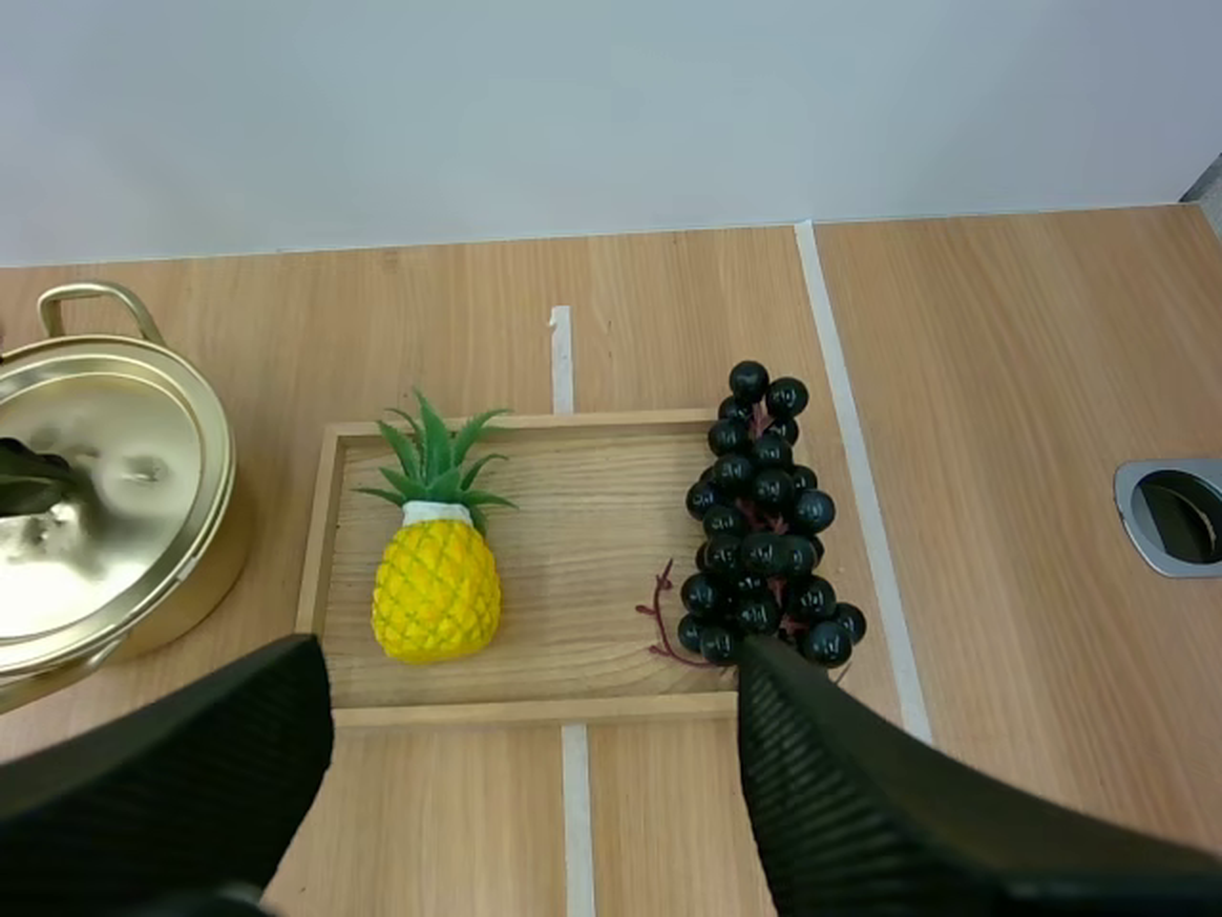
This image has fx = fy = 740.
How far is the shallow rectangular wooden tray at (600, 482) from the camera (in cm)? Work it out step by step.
Real size ~ 15.5 cm
Opposite edges: (504, 419), (518, 720)
Apparent size = sqrt((518 - 504)**2 + (720 - 419)**2) = 301 px
Distance from the camera = focal length * real size / apparent size = 740 * 15.5 / 301 = 38.1 cm
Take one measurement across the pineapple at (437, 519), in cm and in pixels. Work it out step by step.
Real size ~ 12.4 cm
Opposite edges: (428, 401), (449, 658)
Apparent size = sqrt((449 - 428)**2 + (658 - 401)**2) = 258 px
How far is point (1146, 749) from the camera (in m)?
0.346
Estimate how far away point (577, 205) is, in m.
0.469
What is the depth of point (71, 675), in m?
0.305
